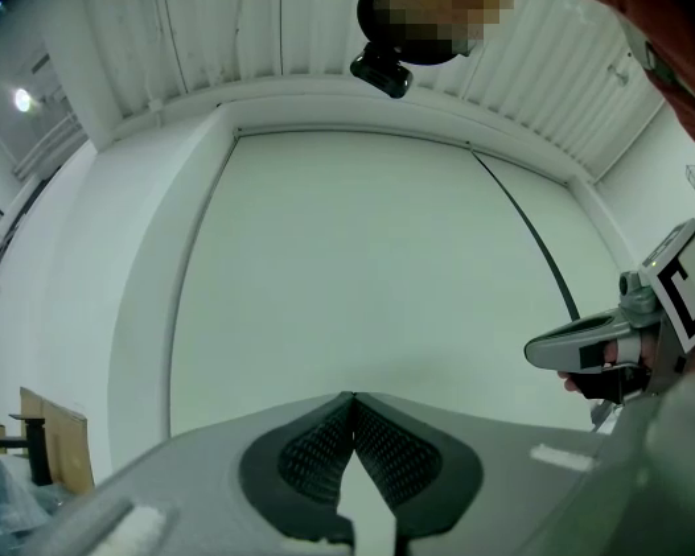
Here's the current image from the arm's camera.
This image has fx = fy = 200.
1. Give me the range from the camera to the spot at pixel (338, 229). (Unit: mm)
760
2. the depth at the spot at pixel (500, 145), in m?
1.408
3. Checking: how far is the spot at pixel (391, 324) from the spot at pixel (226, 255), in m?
0.620
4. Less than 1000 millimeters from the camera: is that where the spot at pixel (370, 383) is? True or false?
True
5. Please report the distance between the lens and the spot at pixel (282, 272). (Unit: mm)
644
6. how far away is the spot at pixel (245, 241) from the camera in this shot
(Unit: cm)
69.7
